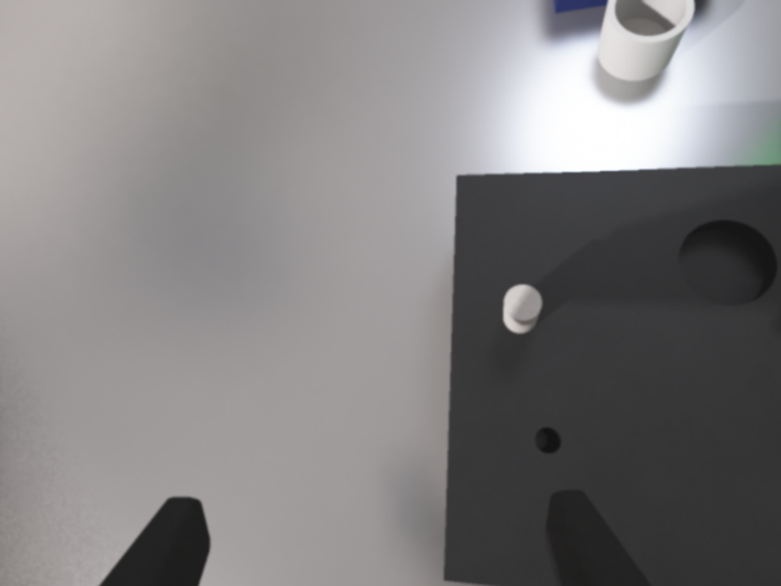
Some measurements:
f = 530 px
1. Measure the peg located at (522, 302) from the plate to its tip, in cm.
1.9
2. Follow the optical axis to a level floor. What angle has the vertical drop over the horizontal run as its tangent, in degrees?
71
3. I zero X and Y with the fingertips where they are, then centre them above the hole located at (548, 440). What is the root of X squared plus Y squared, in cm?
4.0
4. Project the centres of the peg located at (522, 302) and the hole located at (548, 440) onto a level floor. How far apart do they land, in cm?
3.8
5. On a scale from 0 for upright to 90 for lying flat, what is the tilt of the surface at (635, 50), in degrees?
1
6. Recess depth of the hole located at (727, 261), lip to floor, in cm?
0.8
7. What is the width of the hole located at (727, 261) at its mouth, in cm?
2.7
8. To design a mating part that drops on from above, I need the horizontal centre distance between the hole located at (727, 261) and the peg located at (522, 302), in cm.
6.3
